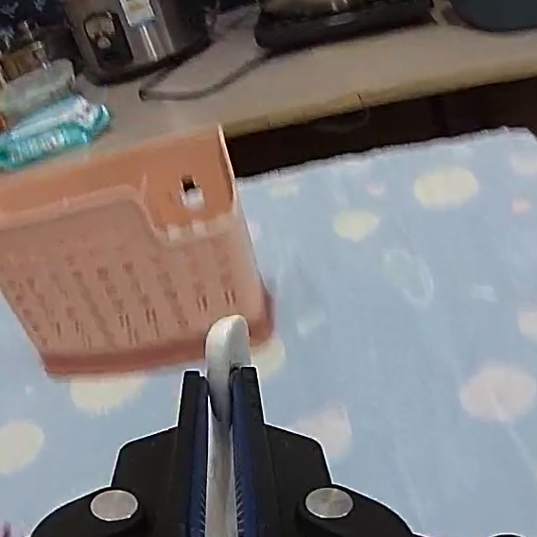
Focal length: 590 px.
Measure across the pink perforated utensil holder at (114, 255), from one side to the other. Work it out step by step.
Physical size ~ 16.0 cm
Edges: (86, 157), (145, 368)
Apparent size = sqrt((145 - 86)**2 + (368 - 157)**2) = 219 px
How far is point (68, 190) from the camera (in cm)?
42.0
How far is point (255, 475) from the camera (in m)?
0.082
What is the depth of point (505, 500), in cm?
25.6
